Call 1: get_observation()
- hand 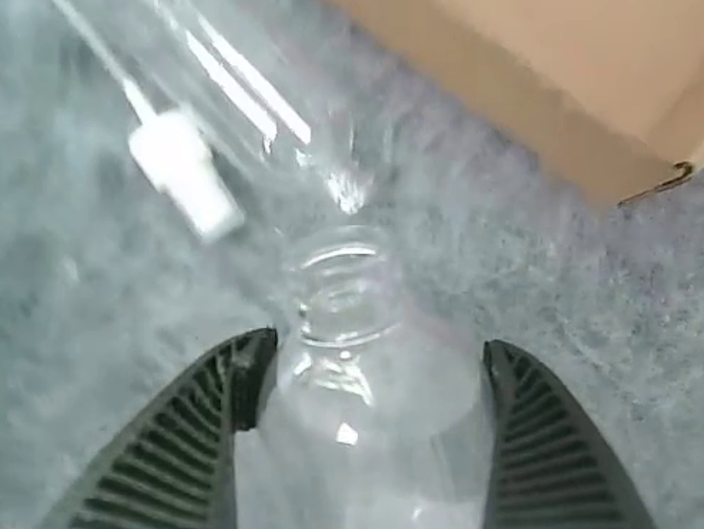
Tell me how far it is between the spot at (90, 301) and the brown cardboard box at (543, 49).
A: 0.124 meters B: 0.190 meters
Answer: B
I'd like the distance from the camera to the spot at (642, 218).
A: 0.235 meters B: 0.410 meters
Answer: A
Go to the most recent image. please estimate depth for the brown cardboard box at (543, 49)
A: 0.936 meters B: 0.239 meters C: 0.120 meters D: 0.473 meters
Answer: B
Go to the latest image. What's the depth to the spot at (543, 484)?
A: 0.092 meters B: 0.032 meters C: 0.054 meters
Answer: A
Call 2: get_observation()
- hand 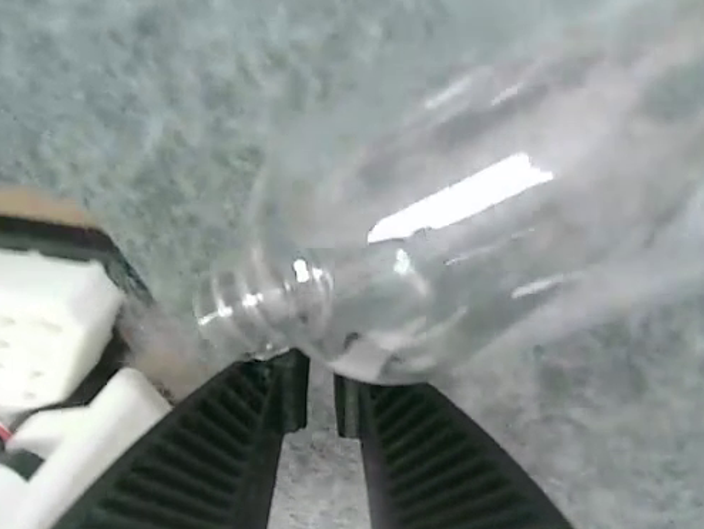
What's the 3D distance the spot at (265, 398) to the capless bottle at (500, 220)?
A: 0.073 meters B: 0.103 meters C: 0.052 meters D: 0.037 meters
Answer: C
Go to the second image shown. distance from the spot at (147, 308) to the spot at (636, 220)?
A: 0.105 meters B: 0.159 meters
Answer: A
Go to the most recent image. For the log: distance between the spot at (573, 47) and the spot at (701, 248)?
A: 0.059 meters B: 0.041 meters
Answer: B
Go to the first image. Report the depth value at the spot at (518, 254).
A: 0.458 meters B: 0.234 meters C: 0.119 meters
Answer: B
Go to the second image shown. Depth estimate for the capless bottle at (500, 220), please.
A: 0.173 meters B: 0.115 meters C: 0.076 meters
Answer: B
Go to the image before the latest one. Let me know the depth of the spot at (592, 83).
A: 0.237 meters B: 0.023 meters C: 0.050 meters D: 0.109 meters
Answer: A
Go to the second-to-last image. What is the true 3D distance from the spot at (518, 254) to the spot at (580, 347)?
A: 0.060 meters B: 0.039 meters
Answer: B
